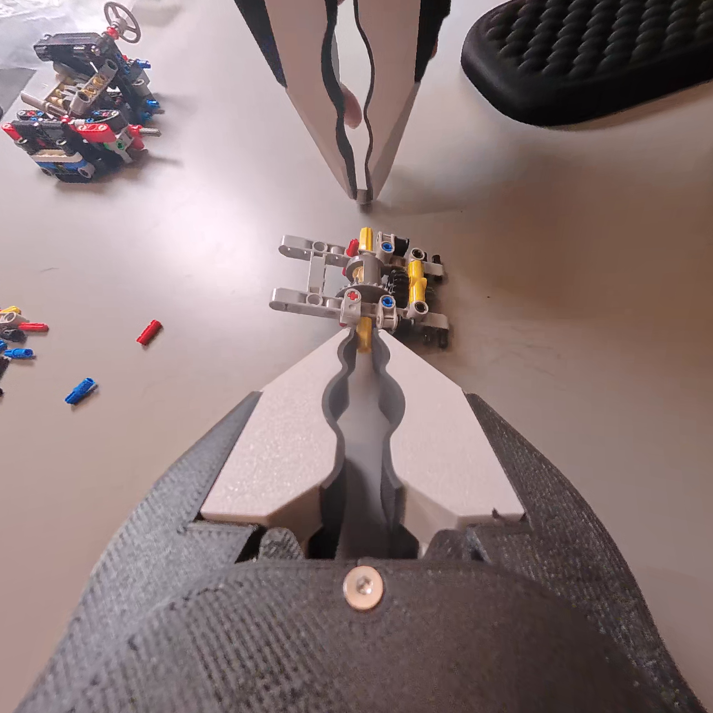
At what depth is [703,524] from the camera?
122mm

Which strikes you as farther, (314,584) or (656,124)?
(656,124)

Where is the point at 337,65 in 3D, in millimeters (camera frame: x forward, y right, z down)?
(192, -11, -166)

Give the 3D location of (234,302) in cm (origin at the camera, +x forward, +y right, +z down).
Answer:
(19.4, -7.1, -3.1)

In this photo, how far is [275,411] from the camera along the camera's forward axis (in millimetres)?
90

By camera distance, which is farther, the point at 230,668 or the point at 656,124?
the point at 656,124

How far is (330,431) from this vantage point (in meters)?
0.082

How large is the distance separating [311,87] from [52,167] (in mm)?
217

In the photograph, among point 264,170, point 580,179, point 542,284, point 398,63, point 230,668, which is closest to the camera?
point 230,668

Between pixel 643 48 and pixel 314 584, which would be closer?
pixel 314 584

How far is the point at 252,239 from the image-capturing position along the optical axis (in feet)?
0.697

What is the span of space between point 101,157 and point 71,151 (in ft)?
0.059

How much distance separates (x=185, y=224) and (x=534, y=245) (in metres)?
0.220

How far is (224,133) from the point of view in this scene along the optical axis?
10.23 inches

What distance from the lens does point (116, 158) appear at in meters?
0.258

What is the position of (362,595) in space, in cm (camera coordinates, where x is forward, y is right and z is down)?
(5.2, 0.1, 3.9)

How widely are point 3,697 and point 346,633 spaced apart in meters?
0.186

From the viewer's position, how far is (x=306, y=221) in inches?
8.39

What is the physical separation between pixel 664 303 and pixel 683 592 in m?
0.126

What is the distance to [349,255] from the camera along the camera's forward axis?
0.166 meters

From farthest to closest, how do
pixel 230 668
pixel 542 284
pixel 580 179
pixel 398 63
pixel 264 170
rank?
1. pixel 264 170
2. pixel 580 179
3. pixel 542 284
4. pixel 398 63
5. pixel 230 668

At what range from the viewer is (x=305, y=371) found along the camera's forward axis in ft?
0.345

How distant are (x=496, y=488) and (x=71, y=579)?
0.184 metres
